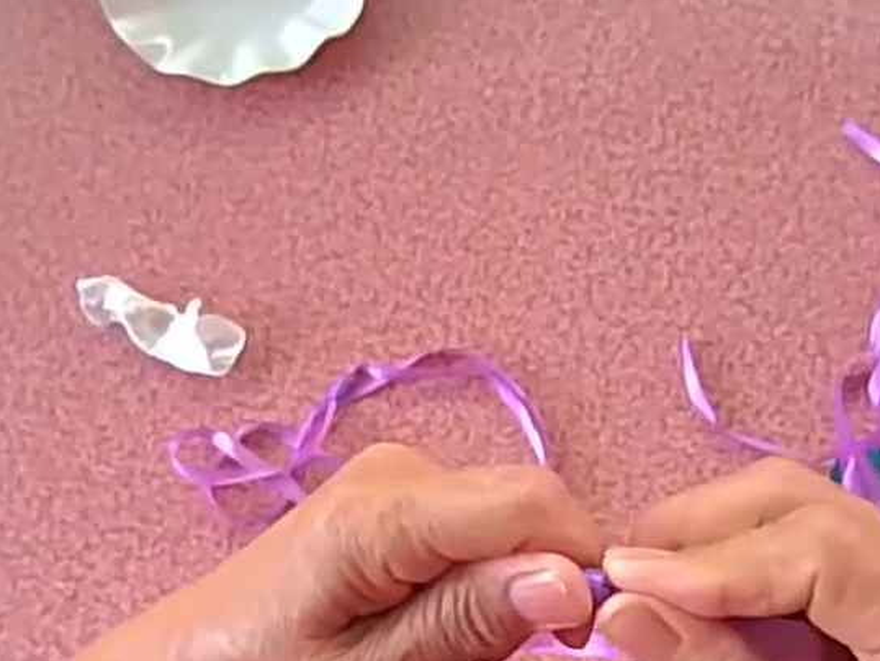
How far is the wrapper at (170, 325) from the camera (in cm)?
69.4
